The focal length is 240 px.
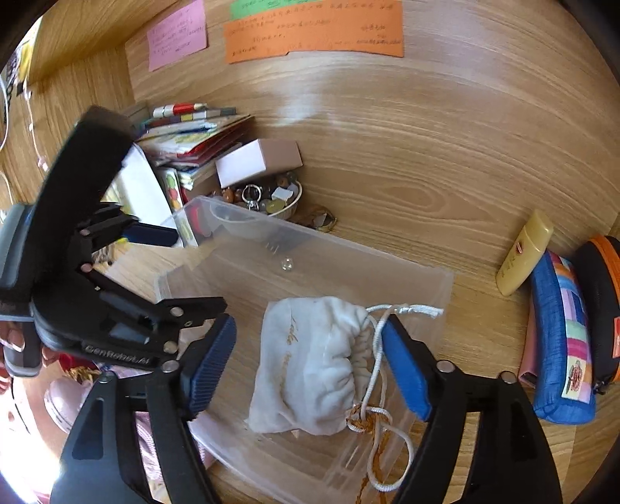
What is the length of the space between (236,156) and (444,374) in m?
0.251

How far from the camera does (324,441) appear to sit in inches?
5.36

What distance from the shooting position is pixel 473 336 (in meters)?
0.183

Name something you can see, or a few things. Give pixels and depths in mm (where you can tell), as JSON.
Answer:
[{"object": "wooden table", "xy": [407, 154], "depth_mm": 218}, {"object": "blue patchwork pouch", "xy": [561, 341]}, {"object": "white bowl", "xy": [291, 208], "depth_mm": 257}, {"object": "yellow bottle", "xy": [522, 252]}, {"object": "small box", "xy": [257, 161], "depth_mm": 220}, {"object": "white drawstring pouch", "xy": [314, 360], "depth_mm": 129}]

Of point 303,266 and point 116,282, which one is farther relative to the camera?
point 303,266

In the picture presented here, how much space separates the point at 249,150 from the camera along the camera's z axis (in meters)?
0.218

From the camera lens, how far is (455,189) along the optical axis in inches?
8.48

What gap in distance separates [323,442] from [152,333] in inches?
5.38

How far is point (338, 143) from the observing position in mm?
245

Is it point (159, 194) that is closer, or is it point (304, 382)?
point (304, 382)

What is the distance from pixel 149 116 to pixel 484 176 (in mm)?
528

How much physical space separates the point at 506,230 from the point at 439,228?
8.9 cm

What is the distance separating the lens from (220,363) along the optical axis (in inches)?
3.52

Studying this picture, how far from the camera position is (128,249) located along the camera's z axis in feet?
1.005

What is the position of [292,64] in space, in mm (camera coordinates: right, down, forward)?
(-15, -209, 197)

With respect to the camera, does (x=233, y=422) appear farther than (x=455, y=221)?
No

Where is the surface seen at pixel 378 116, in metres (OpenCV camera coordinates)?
(0.073, -0.143, 0.204)

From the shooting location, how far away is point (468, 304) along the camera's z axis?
0.210 meters
